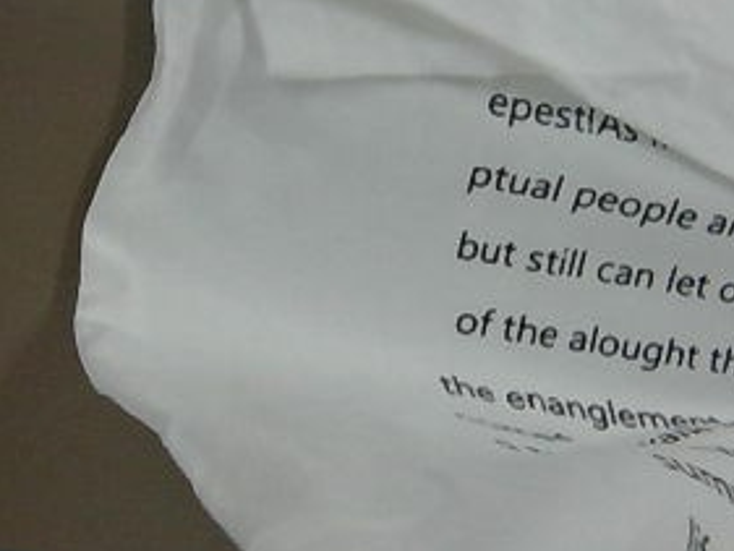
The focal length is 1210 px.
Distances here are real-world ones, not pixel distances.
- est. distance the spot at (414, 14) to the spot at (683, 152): 9.1 centimetres
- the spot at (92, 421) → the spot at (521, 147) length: 14.8 centimetres
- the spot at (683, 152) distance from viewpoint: 36.1 centimetres
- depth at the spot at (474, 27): 34.0 centimetres
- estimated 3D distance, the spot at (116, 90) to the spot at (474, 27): 10.2 centimetres
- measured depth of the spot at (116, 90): 33.4 centimetres
